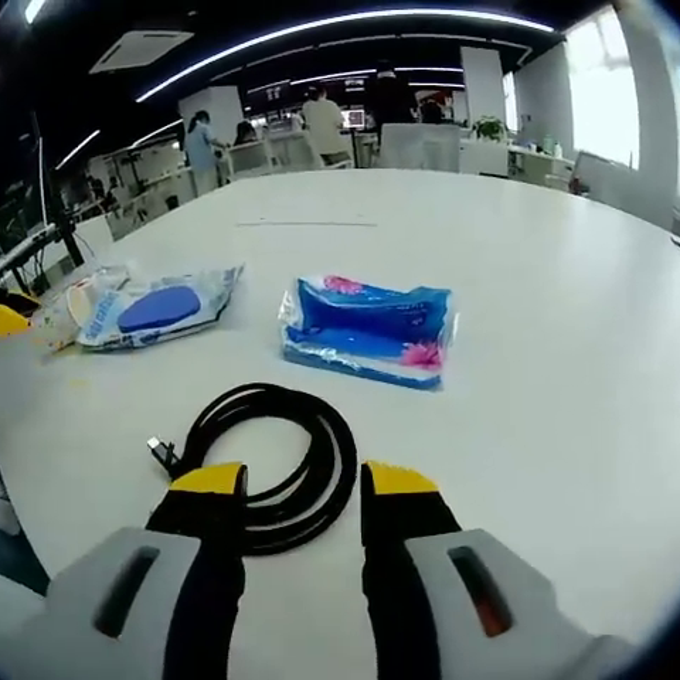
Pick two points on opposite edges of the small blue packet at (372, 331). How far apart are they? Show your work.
Physical size: about 13.6 cm
Edges: (281, 320), (450, 341)
Size in the image = sqrt((450 - 281)^2 + (341 - 320)^2) = 170 px
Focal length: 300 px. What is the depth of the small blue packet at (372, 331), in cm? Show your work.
Distance from the camera = focal length * physical size / size in the image = 300 * 13.6 / 170 = 24.0 cm
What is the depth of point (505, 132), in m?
2.179
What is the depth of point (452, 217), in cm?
44.4
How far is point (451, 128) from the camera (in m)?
1.113
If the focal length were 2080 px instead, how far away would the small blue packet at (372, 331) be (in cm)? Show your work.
Distance from the camera = focal length * physical size / size in the image = 2080 * 13.6 / 170 = 166.4 cm
